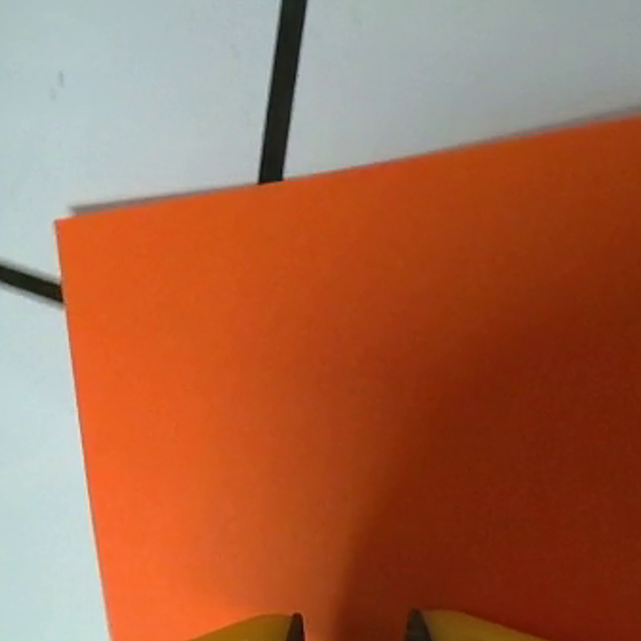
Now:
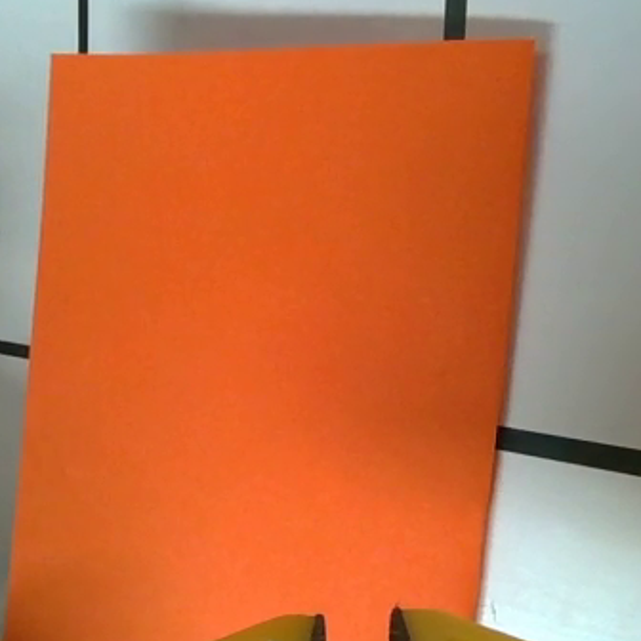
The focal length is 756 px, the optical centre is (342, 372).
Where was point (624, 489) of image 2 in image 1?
out of view
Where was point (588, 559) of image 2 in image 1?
out of view
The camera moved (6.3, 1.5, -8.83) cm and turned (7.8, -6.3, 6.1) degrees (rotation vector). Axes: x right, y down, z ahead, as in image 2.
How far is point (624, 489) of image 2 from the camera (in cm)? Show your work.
Match in image 1: out of view, so can't triangulate
Depth ~ 11.3 cm
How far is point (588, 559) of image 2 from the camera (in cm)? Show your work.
Match in image 1: out of view, so can't triangulate
Depth ~ 11.8 cm
